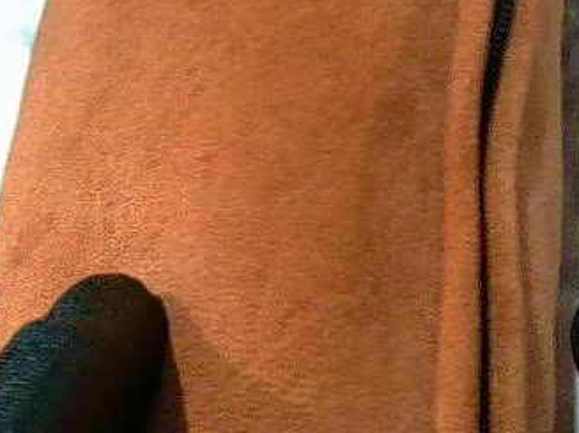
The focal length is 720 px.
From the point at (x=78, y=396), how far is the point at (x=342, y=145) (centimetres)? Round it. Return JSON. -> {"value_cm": 5}
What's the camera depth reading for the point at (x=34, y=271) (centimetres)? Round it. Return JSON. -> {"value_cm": 12}
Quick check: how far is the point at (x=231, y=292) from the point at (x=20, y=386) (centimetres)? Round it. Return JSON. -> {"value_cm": 4}
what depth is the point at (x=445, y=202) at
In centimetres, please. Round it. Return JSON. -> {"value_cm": 10}
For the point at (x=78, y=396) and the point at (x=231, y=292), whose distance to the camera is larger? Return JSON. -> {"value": "point at (x=231, y=292)"}
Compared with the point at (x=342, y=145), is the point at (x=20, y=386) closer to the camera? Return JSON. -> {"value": true}
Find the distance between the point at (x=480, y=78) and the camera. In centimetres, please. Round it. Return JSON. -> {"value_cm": 10}
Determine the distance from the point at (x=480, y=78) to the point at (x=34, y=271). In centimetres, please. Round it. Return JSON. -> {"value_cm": 8}
